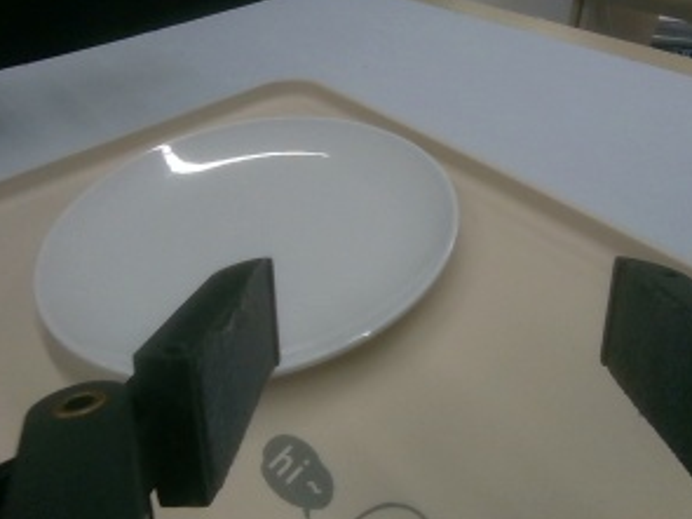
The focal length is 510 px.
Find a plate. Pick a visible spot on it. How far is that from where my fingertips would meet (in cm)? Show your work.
Where the fingertips would meet: at (435, 285), depth ≈ 11.2 cm
Plate: at (252, 231), depth ≈ 27.7 cm
Ahead = object depth − fingertip depth = 27.7 − 11.2 = 16.5 cm
Right of the fingertips ≈ -8.7 cm
Down from the fingertips ≈ -2.0 cm
Total distance = √(ahead² + right² + down²) = √(16.5² + (-8.7)² + (-2.0)²) = 18.8 cm
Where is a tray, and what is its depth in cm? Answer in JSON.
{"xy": [510, 315], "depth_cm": 23.2}
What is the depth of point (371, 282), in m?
0.248
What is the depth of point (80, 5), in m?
0.533
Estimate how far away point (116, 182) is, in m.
0.308
